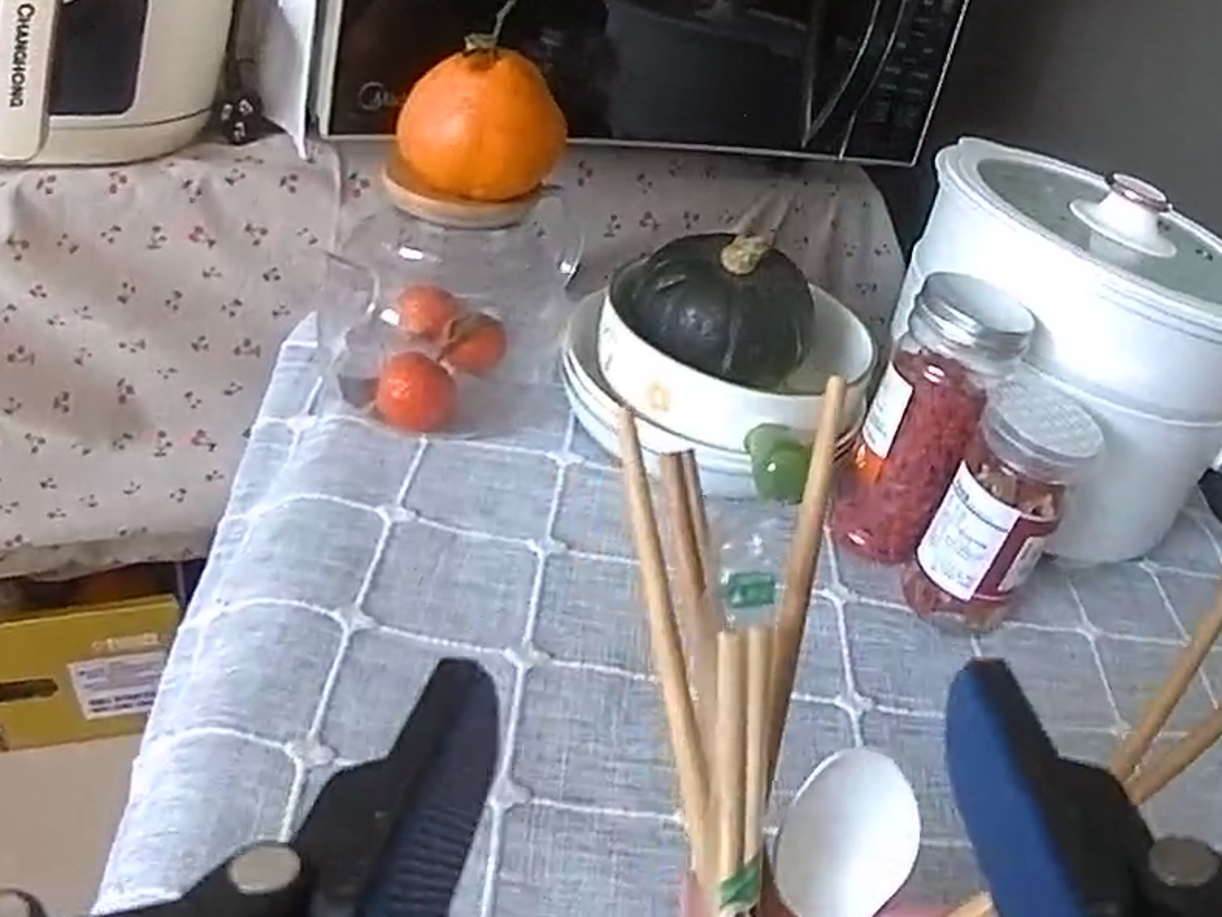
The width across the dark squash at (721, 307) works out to 10.4 cm.
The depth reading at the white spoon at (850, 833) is 21.0 cm.
